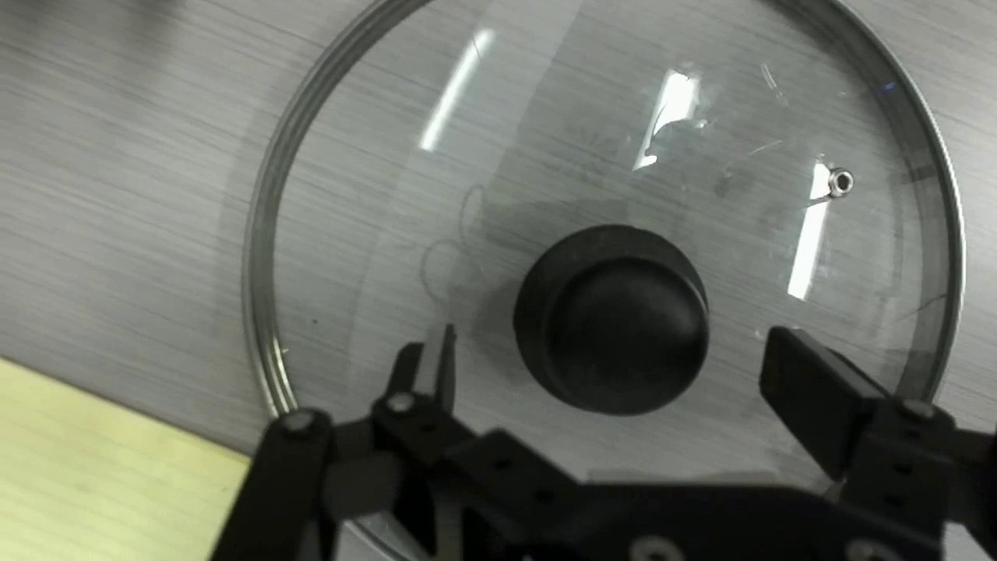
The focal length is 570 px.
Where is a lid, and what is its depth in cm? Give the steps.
Location: (707, 127)
Edges: (251, 222), (961, 249)
Apparent size = √((961 - 251)² + (249 - 222)²) = 711 px
Actual size ≈ 25.7 cm
Depth = focal length · actual size / apparent size = 570 · 25.7 / 711 = 20.6 cm
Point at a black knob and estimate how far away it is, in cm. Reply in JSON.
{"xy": [611, 320], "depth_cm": 15.9}
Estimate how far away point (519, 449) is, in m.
0.095
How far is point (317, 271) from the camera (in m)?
0.215
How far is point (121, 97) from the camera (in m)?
0.206
